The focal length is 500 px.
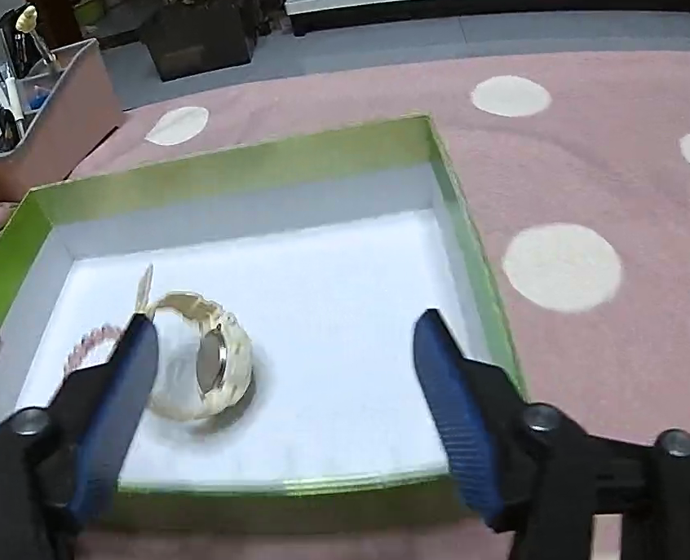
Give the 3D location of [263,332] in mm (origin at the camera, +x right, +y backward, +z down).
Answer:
(-45, -280, 30)

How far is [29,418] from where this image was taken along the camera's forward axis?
0.07m

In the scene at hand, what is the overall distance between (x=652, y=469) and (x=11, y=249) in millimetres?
339

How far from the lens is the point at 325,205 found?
317 mm

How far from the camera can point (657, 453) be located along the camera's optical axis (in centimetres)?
7.6

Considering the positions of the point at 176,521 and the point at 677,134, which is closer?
the point at 176,521

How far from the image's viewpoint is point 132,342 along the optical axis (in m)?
0.10

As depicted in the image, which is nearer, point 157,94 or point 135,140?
point 135,140

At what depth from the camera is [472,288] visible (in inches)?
8.78

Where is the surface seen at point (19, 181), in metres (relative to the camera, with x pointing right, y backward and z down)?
(-0.300, -0.389, -0.082)

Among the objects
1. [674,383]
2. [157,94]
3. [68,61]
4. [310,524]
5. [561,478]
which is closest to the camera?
[561,478]

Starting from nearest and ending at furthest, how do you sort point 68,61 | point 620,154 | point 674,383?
point 674,383 → point 620,154 → point 68,61

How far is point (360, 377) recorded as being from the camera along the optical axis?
0.829 ft

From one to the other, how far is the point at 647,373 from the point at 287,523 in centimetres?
18.4

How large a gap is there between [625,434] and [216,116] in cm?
43.7

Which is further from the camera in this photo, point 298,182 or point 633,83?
point 633,83

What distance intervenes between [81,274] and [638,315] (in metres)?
0.37

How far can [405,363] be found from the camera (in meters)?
0.25

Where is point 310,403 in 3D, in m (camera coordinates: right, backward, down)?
(-0.016, -0.246, 0.062)

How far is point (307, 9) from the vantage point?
5.295 feet

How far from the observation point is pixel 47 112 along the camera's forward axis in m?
0.40

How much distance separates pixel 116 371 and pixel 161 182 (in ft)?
0.76

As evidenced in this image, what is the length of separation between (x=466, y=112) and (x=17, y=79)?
46.4 centimetres
